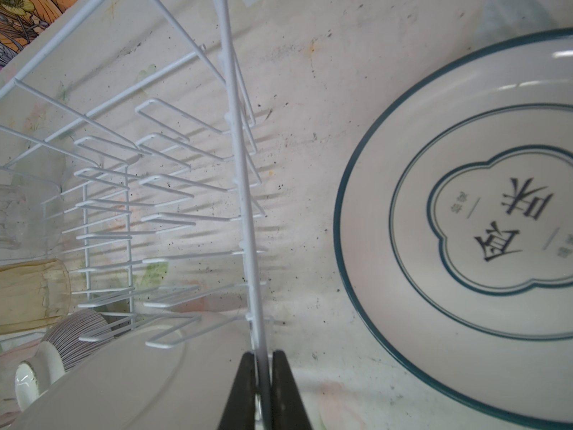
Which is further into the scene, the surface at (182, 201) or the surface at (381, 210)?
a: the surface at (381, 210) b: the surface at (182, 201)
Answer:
b
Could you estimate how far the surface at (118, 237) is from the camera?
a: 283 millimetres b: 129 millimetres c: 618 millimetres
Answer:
a
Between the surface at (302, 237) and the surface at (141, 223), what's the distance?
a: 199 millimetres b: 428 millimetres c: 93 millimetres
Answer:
a
